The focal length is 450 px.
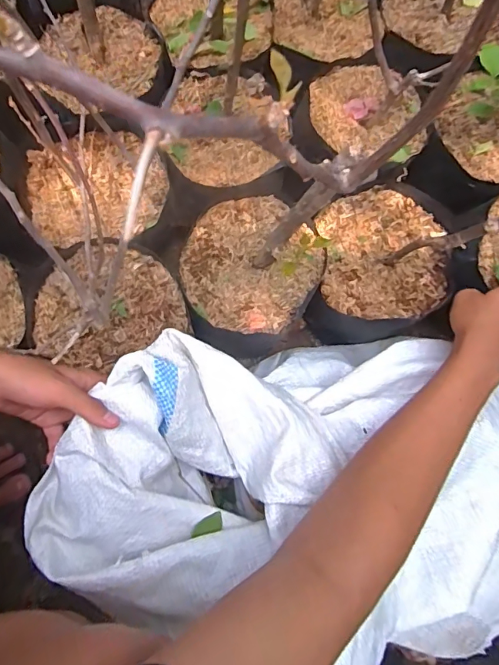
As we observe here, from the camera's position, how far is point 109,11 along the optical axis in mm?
481

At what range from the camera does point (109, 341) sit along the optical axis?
447 millimetres

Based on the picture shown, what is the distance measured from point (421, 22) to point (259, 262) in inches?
15.70

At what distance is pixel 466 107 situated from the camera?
53.9cm

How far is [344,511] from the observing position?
12.51 inches

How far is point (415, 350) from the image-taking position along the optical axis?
463 millimetres

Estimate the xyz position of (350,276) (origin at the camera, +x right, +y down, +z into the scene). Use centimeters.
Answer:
(10.8, -6.6, 50.1)

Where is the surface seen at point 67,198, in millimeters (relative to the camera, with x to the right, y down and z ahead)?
(-202, -151, 470)

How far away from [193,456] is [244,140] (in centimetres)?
35.1

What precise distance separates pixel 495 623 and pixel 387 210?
1.416 feet

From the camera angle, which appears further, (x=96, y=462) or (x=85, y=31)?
(x=85, y=31)

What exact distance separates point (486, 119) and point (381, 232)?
7.80 inches

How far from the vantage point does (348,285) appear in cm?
49.6

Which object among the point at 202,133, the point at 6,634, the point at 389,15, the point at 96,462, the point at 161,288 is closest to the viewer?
the point at 6,634

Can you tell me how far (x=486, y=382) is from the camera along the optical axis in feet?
1.30

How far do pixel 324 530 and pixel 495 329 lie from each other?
0.23 metres

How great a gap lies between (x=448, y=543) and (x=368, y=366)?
6.23 inches

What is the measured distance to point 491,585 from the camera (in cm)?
48.9

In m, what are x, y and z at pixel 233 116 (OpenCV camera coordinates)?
(-0.020, -0.258, 0.502)

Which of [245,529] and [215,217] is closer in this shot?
[245,529]

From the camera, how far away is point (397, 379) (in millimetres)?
442

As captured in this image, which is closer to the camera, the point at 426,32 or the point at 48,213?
the point at 48,213

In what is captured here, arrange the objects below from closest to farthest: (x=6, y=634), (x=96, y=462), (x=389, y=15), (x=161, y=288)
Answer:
(x=6, y=634)
(x=96, y=462)
(x=161, y=288)
(x=389, y=15)
